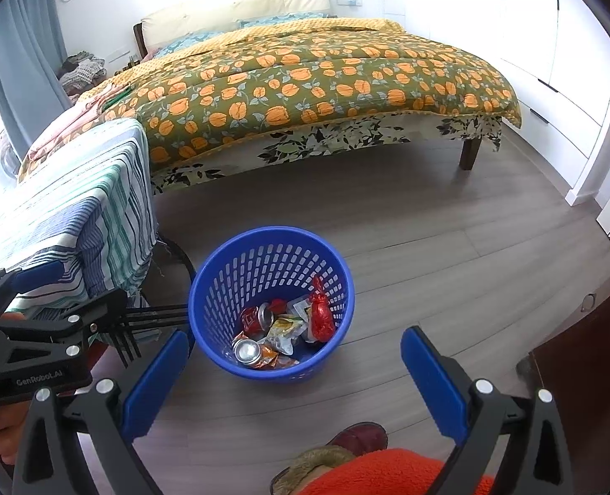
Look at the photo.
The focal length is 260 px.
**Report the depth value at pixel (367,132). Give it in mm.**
698

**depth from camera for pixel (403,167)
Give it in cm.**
93.7

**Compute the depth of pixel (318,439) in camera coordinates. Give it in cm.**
43.8

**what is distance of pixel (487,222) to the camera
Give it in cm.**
75.0

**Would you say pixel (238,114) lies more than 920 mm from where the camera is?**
No

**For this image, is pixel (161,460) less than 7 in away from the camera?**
No

